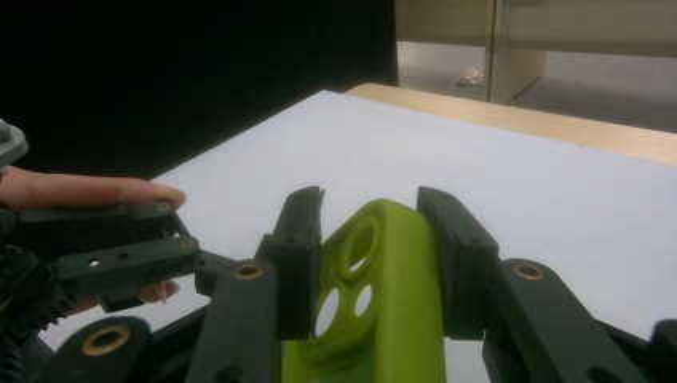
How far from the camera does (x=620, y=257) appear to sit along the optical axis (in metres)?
0.237

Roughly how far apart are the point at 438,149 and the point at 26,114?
2.383 ft

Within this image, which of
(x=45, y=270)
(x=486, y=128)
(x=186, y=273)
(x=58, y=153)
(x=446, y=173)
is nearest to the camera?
(x=45, y=270)

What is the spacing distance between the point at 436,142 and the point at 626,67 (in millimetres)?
2161

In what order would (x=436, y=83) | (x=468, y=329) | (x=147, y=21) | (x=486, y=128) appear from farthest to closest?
1. (x=436, y=83)
2. (x=147, y=21)
3. (x=486, y=128)
4. (x=468, y=329)

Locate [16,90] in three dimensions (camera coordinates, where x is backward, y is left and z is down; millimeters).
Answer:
(-614, 573, -181)

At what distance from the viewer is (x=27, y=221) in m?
0.126

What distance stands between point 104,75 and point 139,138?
14.0 cm

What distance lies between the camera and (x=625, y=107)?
157.0cm

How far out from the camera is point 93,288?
0.133 meters

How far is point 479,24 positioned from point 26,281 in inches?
70.97

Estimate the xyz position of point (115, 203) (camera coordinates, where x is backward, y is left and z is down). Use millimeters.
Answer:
(-142, 92, 5)

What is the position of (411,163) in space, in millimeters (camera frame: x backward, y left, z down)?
(-376, -78, -31)

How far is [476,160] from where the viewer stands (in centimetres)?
35.8

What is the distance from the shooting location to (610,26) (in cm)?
125.5

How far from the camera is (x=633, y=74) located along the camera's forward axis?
1.796m

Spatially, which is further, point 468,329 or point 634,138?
point 634,138

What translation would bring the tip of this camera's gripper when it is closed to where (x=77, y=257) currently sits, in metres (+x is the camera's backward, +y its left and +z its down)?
(-0.018, 0.108, 0.018)

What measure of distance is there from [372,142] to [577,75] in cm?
203.4

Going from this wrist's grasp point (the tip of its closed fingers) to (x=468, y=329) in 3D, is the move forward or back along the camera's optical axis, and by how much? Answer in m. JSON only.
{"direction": "back", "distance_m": 0.035}

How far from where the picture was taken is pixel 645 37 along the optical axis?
1211 mm

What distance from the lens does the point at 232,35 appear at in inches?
37.08

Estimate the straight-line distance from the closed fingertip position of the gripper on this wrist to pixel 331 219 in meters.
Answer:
0.216

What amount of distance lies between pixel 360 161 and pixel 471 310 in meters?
0.326

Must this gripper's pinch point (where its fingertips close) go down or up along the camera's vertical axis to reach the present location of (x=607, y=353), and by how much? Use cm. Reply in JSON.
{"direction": "down", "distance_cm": 1.7}

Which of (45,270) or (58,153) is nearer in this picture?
(45,270)

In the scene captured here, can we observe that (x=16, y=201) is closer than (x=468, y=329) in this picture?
No
